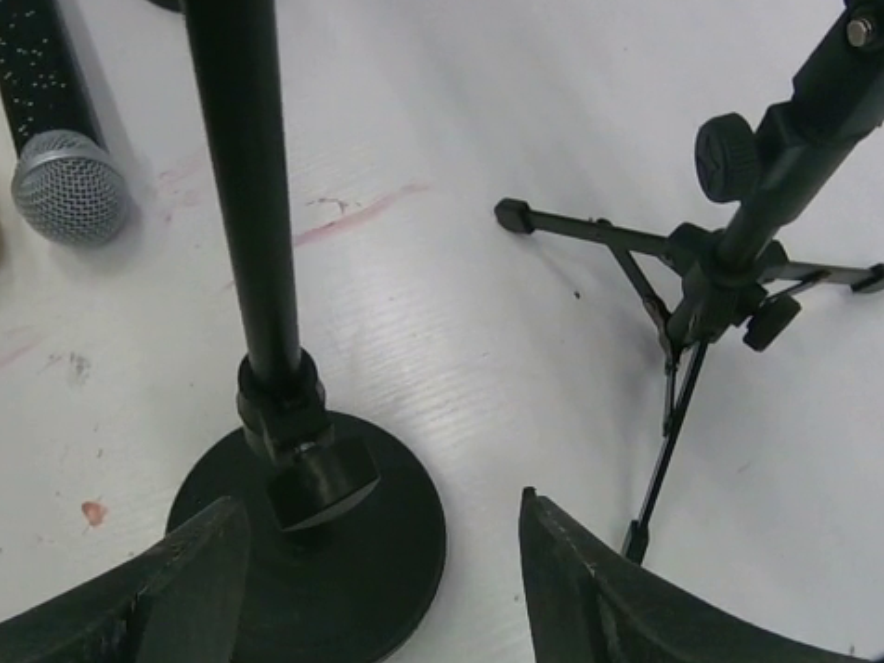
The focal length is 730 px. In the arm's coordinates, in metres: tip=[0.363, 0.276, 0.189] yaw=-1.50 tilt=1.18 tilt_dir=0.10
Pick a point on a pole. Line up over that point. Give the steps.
Pole: pixel (246, 175)
Going straight down, the gripper lands at: (428, 581)
Gap right in the image ≈ -0.015 m
Gap up in the image ≈ 0.043 m
Image right, in the arm's axes = (cos(yaw), sin(yaw)) = (cos(-1.50), sin(-1.50)) = (0.071, -0.997)
Image up, in the arm's axes = (-sin(yaw), cos(yaw)) = (0.997, 0.071)
Move = gap right × image right + gap up × image up = -0.015 × (0.071, -0.997) + 0.043 × (0.997, 0.071) = (0.042, 0.018) m
Goal = tip + move = (0.363, 0.276) + (0.042, 0.018) = (0.405, 0.294) m
Length of the move = √(0.042² + 0.018²) = 0.046 m
Lined up to begin with (within 0.02 m)? 0.046 ≥ 0.02, so no
